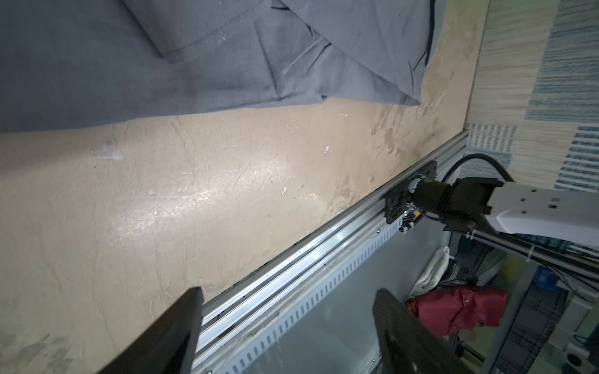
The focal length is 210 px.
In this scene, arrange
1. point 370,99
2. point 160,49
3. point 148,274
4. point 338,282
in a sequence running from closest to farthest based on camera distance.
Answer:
point 160,49
point 148,274
point 370,99
point 338,282

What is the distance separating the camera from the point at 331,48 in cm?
21.8

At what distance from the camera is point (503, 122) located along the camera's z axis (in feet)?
1.75

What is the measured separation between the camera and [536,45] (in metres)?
0.45

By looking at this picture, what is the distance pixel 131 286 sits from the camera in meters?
0.19

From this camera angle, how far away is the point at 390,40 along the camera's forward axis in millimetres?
266

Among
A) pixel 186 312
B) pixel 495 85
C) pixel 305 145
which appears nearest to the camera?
pixel 186 312

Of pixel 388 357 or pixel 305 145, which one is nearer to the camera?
pixel 388 357

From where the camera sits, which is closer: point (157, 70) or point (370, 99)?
point (157, 70)

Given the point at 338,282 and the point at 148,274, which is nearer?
the point at 148,274

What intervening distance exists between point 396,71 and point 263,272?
12.31 inches

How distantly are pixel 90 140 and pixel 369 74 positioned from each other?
291 mm

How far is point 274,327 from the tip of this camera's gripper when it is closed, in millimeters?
269

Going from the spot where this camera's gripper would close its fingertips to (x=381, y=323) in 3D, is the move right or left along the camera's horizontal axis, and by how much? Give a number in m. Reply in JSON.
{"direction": "right", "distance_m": 0.041}

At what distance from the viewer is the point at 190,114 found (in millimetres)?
177

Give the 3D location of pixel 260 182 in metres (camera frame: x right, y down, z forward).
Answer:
(-0.030, 0.002, 0.236)

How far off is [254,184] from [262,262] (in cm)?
10.2

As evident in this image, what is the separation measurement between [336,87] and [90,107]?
0.22 m

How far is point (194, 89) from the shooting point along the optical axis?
161 millimetres

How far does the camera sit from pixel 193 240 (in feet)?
0.68

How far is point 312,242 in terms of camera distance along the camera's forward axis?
1.042ft

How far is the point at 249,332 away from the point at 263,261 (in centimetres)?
9.9

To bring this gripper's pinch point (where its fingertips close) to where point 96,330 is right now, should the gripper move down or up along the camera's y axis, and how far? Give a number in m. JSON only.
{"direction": "down", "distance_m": 0.070}

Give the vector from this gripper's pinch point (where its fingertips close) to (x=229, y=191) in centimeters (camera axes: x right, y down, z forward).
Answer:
(-5.9, -4.1, 12.2)

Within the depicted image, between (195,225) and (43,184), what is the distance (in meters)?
0.11

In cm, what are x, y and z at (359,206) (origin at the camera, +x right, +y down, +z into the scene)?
(12.6, 4.2, 36.7)

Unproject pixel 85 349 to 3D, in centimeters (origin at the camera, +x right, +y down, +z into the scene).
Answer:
(-17.2, 13.5, 17.8)
